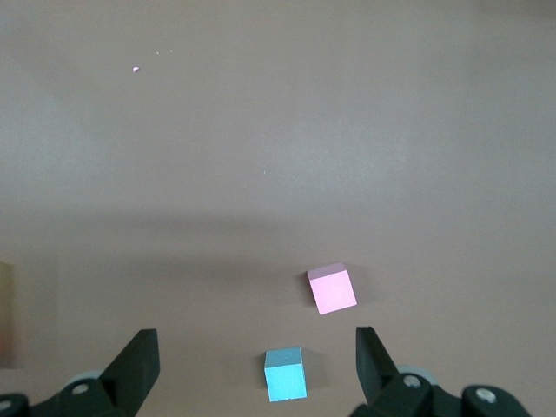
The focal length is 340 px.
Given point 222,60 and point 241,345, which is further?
point 241,345

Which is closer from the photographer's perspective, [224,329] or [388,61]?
[388,61]

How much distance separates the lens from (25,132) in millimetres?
572

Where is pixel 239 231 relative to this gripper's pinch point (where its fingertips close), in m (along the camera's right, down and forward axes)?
(-0.060, -0.022, 0.418)

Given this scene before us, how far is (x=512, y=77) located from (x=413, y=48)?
173 mm

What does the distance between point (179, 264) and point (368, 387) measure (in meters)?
0.506

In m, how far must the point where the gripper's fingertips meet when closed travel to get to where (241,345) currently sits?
0.473

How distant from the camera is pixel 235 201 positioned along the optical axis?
579 mm

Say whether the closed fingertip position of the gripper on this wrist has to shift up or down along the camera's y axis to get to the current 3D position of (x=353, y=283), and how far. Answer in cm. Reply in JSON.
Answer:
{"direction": "down", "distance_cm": 6.9}

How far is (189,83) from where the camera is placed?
0.564 m

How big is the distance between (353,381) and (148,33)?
0.700 m

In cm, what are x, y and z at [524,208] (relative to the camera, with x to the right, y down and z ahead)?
(41.9, -0.2, 57.2)

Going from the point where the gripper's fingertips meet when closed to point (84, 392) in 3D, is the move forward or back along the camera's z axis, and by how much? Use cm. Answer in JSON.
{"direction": "back", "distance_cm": 6.3}

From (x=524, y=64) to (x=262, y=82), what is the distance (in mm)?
436

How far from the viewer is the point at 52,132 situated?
0.572m

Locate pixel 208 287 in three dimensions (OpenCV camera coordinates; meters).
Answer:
(-0.127, 0.136, 0.590)

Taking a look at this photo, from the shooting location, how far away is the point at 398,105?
1.844 feet

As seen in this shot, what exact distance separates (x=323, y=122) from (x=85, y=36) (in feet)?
1.393

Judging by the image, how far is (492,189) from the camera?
0.570 m

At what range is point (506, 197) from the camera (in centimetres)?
57.1

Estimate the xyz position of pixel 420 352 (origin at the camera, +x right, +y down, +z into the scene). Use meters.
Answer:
(0.250, 0.253, 0.593)

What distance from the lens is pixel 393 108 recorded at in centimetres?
56.2

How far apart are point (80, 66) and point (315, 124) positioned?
41.0cm

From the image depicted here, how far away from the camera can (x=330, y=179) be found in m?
0.573
